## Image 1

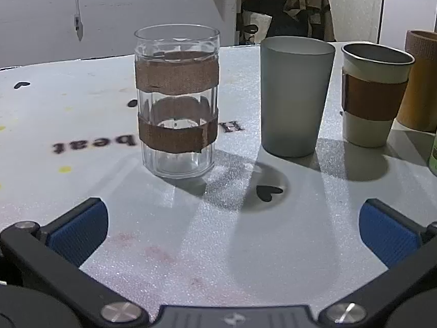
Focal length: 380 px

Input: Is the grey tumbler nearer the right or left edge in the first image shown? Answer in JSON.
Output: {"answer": "right"}
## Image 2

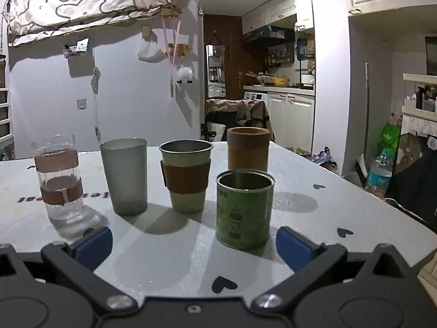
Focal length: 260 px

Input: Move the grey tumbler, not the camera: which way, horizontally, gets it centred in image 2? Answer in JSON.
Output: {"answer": "right"}
